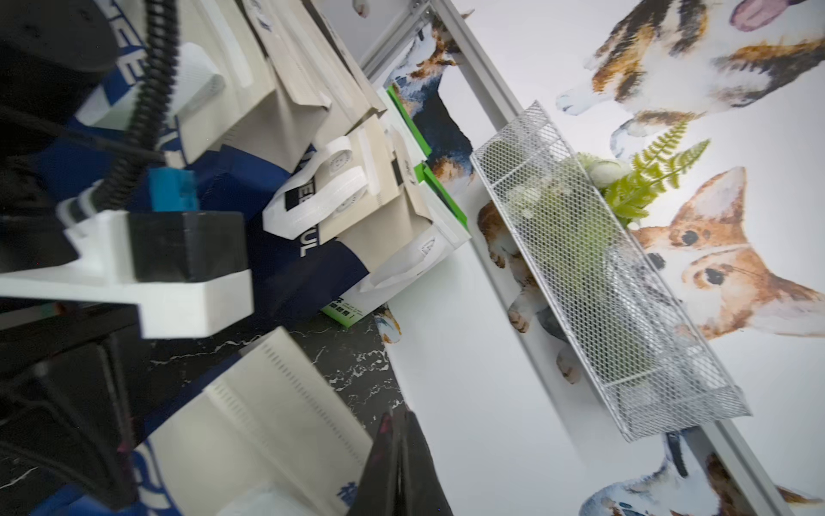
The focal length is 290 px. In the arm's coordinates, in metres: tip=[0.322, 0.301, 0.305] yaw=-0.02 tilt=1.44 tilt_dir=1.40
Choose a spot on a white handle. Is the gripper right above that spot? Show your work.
White handle: at (439, 246)
Where the gripper would land: (301, 467)
Error right in the image ≈ 0.140 m
Error up in the image ≈ 0.294 m
Image right, in the arm's axes = (cos(yaw), sin(yaw)) = (cos(-0.02), sin(-0.02)) = (1.000, -0.020)
Image up, in the arm's axes = (-sin(yaw), cos(yaw)) = (0.020, 1.000)
Move = error right × image right + error up × image up = 0.140 × (1.000, -0.020) + 0.294 × (0.020, 1.000) = (0.146, 0.291) m
New position = tip + move = (0.322, 0.301) + (0.146, 0.291) = (0.468, 0.592) m
Length of the move = √(0.146² + 0.291²) = 0.326 m
Lined up (within 0.02 m)? 0.326 ≥ 0.02, so no
